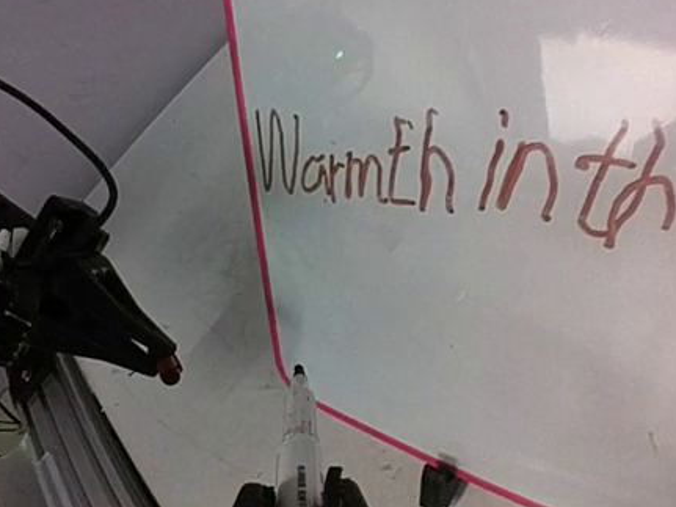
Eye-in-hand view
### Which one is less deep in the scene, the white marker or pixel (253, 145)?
The white marker.

